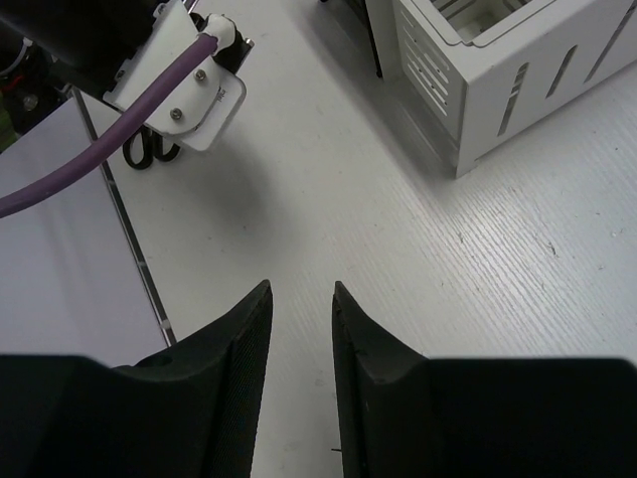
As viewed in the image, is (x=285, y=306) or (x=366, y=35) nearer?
(x=285, y=306)

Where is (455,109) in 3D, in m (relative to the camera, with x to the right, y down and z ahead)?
(0.076, -0.072, 0.219)

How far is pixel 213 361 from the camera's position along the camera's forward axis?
74 mm

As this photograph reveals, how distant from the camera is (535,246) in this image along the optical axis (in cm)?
27.6

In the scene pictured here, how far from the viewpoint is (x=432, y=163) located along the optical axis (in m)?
0.308

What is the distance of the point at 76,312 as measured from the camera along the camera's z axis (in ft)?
1.232

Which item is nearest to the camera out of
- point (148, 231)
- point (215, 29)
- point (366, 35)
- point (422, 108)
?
point (215, 29)

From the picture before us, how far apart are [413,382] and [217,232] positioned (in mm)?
329

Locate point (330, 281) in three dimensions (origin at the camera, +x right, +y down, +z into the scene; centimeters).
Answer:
(1.0, 3.4, 31.3)

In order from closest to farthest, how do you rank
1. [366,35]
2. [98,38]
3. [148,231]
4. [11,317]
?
[98,38] < [366,35] < [148,231] < [11,317]

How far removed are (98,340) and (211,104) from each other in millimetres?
288

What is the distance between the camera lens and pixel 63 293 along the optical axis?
384 millimetres

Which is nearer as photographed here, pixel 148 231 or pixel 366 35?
pixel 366 35

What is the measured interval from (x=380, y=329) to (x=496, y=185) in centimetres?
23.5

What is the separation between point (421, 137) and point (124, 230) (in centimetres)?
28.7

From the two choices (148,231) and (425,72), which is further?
(148,231)

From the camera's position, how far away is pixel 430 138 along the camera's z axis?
1.027ft

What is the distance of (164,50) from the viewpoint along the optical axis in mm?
172

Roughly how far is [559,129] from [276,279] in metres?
0.243

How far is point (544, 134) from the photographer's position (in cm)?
28.9

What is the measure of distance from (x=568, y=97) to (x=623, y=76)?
5.9 centimetres

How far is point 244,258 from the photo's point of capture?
0.339 meters

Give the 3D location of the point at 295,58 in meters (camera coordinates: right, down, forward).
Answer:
(-0.021, -0.165, 0.363)
